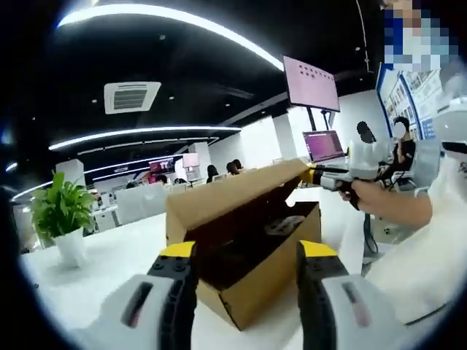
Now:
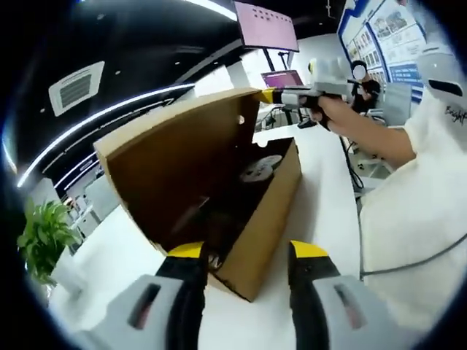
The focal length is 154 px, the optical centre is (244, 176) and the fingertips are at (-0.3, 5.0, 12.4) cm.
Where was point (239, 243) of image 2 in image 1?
[245, 280]
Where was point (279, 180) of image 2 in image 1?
[296, 238]
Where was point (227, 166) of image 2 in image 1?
[255, 217]
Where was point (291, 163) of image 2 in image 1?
[312, 224]
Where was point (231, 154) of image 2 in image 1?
[262, 208]
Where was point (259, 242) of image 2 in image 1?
[263, 283]
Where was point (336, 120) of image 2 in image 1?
[365, 199]
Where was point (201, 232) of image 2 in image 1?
[215, 265]
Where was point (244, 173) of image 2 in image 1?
[269, 226]
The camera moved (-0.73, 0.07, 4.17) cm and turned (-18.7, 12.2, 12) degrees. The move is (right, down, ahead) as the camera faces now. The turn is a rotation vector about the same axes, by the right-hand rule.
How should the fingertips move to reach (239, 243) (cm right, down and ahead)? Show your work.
In image 1: (245, 280)
Lens distortion: too large to triangulate
Estimated depth ~ 12.7 cm
Right of the camera ~ -0.4 cm
Down from the camera ~ 5.9 cm
Offset = (right, down, depth) - fingertips = (-0.4, 5.9, 12.7) - (-0.3, 5.0, 12.4) = (-0.1, 0.9, 0.3) cm
If I closed now, would that point be between the fingertips? yes
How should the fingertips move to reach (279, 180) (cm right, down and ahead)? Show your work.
In image 1: (296, 238)
Lens distortion: too large to triangulate
Estimated depth ~ 21.2 cm
Right of the camera = (x - centre x) * depth / focal length = (279 - 244) * 21.2 / 154 = 4.8 cm
Down from the camera = (y - centre y) * depth / focal length = (180 - 176) * 21.2 / 154 = 0.6 cm
Offset = (right, down, depth) - fingertips = (4.8, 0.6, 21.2) - (-0.3, 5.0, 12.4) = (5.1, -4.4, 8.8) cm
If I closed now, would that point be between the fingertips? no
